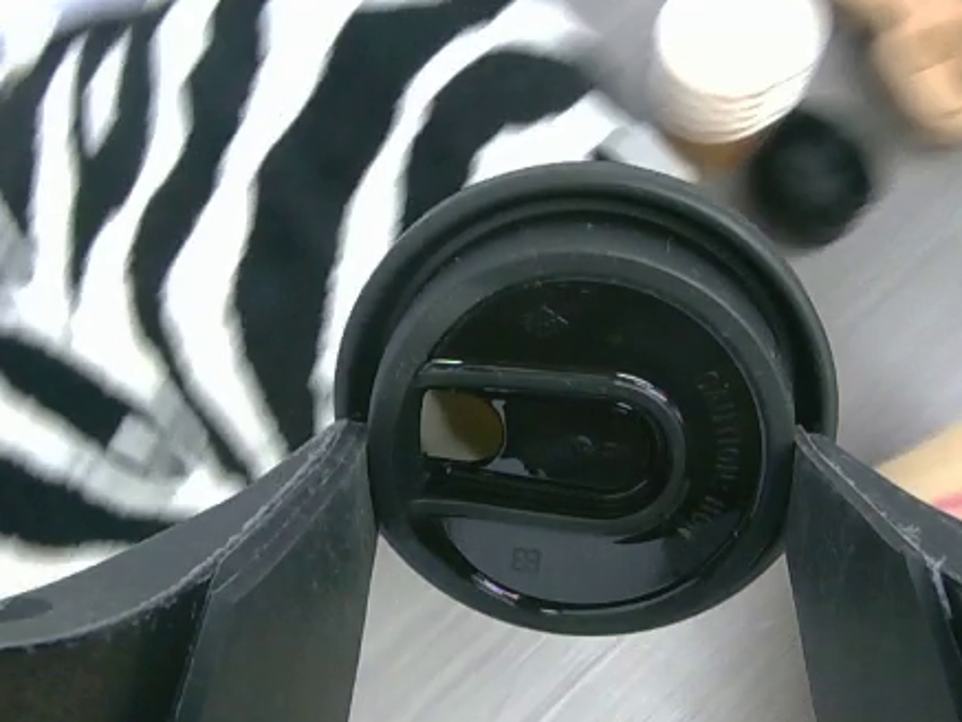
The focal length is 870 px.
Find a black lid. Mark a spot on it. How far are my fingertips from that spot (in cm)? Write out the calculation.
Where the fingertips would meet: at (581, 438), depth ~ 14.9 cm
Black lid: at (639, 348), depth ~ 13.5 cm
Ahead = object depth - fingertip depth = 13.5 - 14.9 = -1.4 cm
Right of the fingertips ~ 0.9 cm
Down from the fingertips ~ -1.6 cm
Straight-line distance = sqrt(ahead**2 + right**2 + down**2) = sqrt((-1.4)**2 + 0.9**2 + (-1.6)**2) = 2.3 cm
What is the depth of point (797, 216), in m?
0.597
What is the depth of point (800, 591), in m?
0.125
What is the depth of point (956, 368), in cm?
62.3
